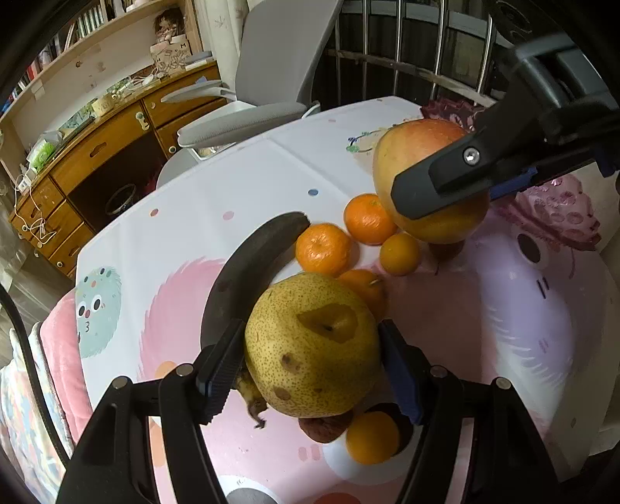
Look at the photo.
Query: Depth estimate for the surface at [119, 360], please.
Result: 15 centimeters.
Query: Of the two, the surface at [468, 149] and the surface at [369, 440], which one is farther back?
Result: The surface at [369, 440].
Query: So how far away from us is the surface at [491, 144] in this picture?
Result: 5 centimeters.
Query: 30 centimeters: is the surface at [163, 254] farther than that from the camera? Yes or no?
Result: No.
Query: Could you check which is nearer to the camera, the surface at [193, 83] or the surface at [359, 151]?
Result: The surface at [359, 151].
